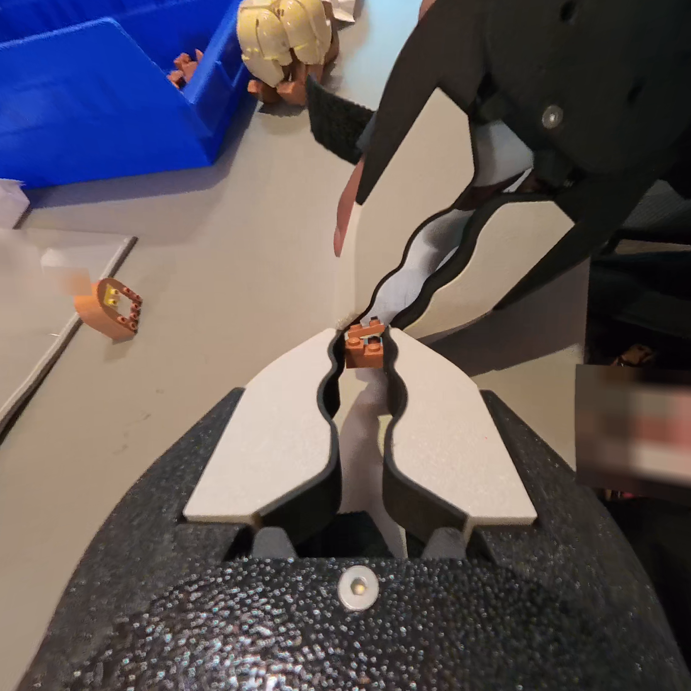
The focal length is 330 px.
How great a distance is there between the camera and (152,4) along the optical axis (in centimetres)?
37.3

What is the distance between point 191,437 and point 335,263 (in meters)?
0.16

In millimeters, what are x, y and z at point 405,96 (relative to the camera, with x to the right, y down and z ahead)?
(19, -75, 105)

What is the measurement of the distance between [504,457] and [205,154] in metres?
0.33

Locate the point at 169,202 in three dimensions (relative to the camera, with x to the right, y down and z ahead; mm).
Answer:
(-147, -119, 298)

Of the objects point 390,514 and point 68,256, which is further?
point 68,256

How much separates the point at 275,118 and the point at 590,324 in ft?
1.16

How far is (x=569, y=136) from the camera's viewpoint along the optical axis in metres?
0.10

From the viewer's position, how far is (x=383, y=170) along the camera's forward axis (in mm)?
115

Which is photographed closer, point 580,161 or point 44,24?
point 580,161

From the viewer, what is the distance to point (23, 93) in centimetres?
26.7

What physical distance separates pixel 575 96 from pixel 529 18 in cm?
2.4

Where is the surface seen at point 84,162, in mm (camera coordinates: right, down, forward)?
(-232, -162, 322)

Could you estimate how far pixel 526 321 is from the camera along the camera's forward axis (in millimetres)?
173

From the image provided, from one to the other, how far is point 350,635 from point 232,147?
0.36 metres

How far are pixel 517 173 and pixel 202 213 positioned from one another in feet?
0.79

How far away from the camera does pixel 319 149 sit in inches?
11.25

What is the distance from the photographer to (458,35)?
97mm

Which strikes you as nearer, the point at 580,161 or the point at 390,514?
the point at 390,514

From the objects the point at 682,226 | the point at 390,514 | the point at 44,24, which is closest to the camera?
the point at 390,514

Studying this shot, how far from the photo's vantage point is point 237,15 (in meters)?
0.29

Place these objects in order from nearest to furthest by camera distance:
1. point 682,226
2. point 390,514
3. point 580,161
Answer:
1. point 390,514
2. point 580,161
3. point 682,226

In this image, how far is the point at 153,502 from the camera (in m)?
0.07
